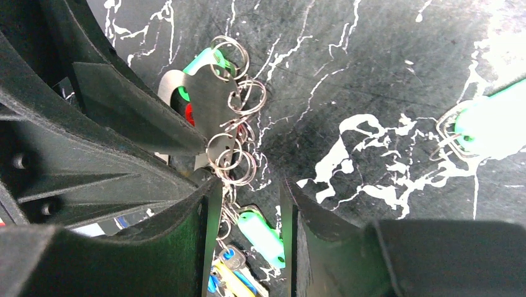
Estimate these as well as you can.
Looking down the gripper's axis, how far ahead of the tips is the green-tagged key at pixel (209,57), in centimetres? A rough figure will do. 7 cm.
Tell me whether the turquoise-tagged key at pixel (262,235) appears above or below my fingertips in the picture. Below.
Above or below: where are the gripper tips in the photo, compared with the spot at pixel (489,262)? Above.
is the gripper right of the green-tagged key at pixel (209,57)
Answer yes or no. Yes.
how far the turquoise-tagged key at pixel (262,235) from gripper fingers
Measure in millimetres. 63 mm.
